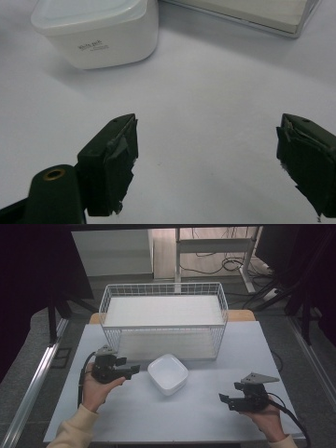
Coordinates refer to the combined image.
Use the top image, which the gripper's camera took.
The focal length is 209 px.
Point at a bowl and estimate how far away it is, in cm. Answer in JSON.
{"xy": [100, 31], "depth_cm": 18.5}
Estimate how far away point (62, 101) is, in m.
0.218
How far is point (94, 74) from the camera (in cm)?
23.0
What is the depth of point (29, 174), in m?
0.180
